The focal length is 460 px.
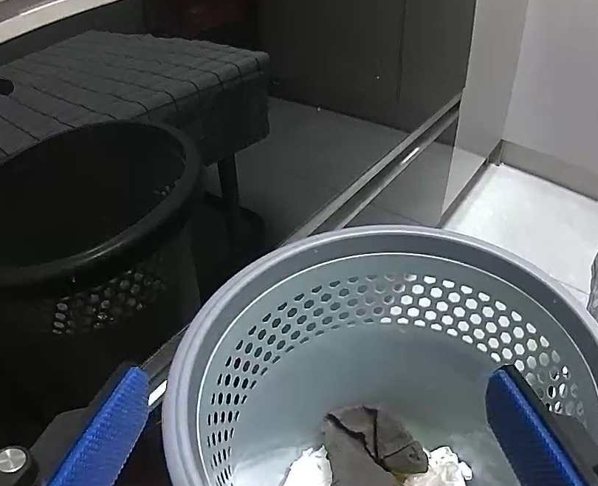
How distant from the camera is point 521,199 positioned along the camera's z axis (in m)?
1.125

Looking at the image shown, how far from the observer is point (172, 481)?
185 mm

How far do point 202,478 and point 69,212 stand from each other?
0.521ft

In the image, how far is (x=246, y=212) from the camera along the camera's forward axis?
0.365m

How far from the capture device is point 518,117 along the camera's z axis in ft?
3.717

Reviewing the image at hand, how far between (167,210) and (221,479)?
0.175 meters

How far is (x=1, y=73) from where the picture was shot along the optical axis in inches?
6.44

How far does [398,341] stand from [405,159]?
31.7 centimetres

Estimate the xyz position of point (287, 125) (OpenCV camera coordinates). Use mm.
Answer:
(-10, -95, 359)

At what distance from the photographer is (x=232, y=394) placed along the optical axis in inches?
11.41

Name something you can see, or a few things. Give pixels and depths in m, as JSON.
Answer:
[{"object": "grey perforated waste basket", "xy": [395, 267], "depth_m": 0.331}, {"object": "dark grey crumpled rag", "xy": [367, 450], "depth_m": 0.391}]

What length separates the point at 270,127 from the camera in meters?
0.343

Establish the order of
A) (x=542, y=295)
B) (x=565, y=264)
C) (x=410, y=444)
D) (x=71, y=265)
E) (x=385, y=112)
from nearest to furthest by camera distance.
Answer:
1. (x=71, y=265)
2. (x=542, y=295)
3. (x=410, y=444)
4. (x=385, y=112)
5. (x=565, y=264)

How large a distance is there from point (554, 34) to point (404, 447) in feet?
3.507

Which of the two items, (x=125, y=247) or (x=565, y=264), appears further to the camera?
(x=565, y=264)

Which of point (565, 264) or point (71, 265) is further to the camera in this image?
point (565, 264)

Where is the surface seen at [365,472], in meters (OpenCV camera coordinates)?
(0.058, 0.208, 0.371)

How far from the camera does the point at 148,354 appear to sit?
1.048 ft
